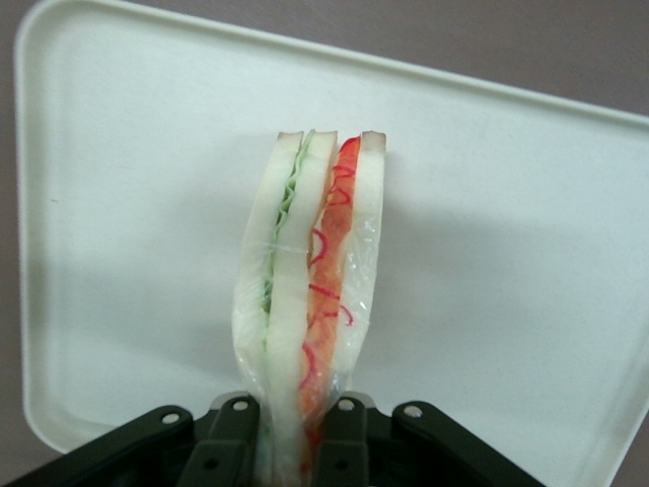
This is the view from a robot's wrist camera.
How far from the point at (244, 445) is the sandwich near (309, 304)?
[A] 4.3 cm [B] 7.3 cm
Answer: [A]
The point at (301, 59) from the tray near (142, 203), distance?
[A] 11.5 cm [B] 7.3 cm
Answer: [A]
Does the tray near (142, 203) or the sandwich near (309, 304) sit farther from the camera?
[A] the sandwich [B] the tray
Answer: [B]
Checking: how far is the point at (24, 201) from my camera right now?
[A] 21.4 cm [B] 30.3 cm
Answer: [A]
Estimate the camera's range to the point at (244, 445).
[A] 16.6 cm [B] 5.7 cm [C] 28.5 cm [D] 9.7 cm
Answer: [D]
